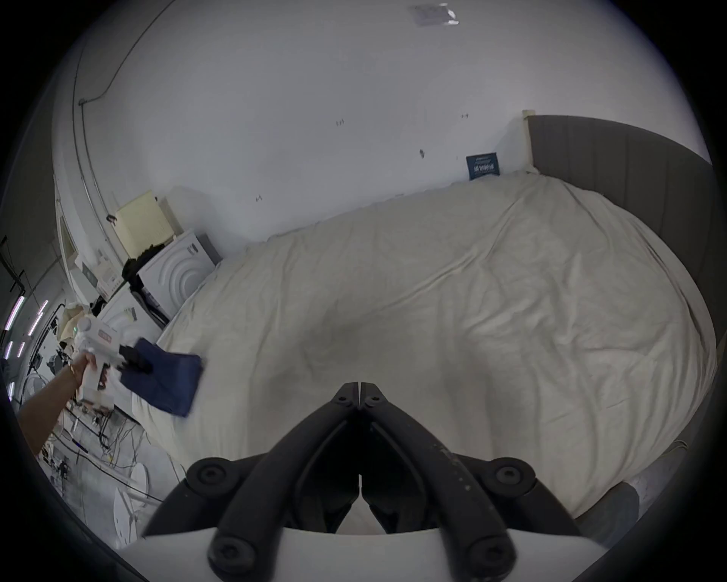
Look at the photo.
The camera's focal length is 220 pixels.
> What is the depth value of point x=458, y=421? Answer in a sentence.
Measured from the camera, point x=458, y=421 is 21.2 centimetres away.
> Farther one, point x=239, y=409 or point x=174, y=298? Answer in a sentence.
Comparing point x=239, y=409 with point x=174, y=298, the object at greater depth is point x=174, y=298.
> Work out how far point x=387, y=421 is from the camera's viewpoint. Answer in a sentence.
From the viewpoint of this photo, point x=387, y=421 is 7.2 centimetres away.
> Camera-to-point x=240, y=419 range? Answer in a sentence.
Along the camera's viewing axis, point x=240, y=419 is 29.9 centimetres out.
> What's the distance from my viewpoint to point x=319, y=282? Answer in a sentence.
The distance from the camera to point x=319, y=282 is 54.7 centimetres.
